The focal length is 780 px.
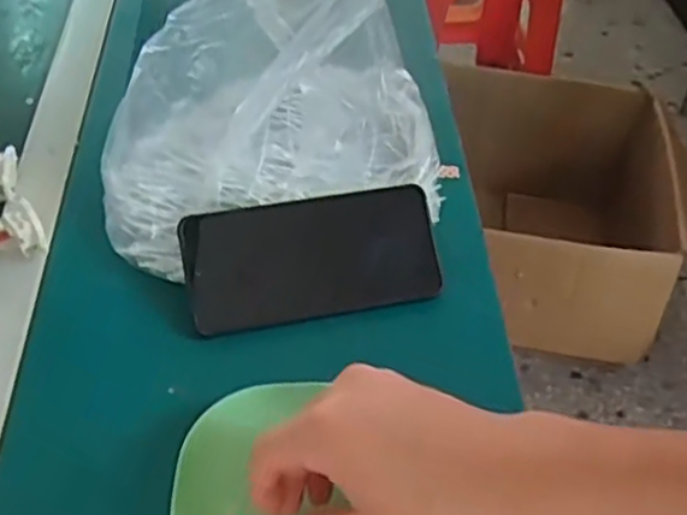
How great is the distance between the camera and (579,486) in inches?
12.53

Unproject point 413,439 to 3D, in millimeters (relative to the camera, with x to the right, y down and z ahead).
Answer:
(29, 77, 332)

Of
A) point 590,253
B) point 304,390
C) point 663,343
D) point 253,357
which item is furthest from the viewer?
point 663,343

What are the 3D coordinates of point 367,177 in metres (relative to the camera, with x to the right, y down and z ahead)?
(0.017, -0.057, 0.564)

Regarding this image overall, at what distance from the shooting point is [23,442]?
1.417ft

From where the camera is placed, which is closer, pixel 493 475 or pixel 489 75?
pixel 493 475

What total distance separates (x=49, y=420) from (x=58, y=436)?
0.012m

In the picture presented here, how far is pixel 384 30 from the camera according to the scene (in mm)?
608

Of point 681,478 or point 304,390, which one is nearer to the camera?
point 681,478

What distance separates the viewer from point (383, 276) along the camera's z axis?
0.516 metres

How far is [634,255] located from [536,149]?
43.4 centimetres

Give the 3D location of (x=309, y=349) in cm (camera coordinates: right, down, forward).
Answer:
(-2.1, 5.8, 49.0)

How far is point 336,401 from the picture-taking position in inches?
13.30

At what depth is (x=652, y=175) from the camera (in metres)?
1.581

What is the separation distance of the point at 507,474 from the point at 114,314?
0.269 metres

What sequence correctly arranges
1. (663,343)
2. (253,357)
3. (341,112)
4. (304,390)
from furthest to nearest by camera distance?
(663,343)
(341,112)
(253,357)
(304,390)

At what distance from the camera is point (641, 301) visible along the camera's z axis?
48.59 inches

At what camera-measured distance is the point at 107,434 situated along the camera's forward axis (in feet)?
1.450

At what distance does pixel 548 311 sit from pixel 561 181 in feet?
1.460

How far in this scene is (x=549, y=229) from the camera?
1696 millimetres

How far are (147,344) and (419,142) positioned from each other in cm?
24.2

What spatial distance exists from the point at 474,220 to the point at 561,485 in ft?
0.900

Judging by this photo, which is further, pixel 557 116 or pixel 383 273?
pixel 557 116
